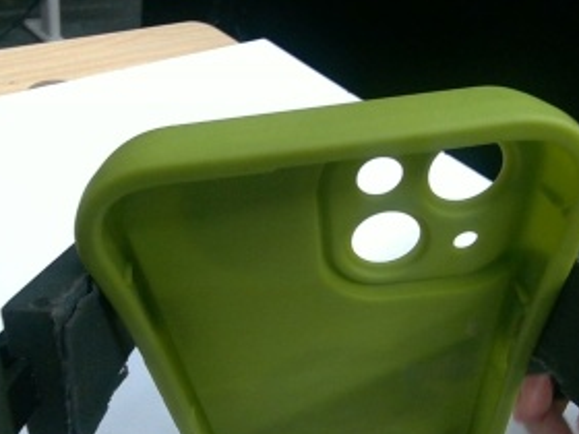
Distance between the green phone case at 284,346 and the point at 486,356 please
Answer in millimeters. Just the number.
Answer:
41
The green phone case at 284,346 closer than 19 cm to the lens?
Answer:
yes
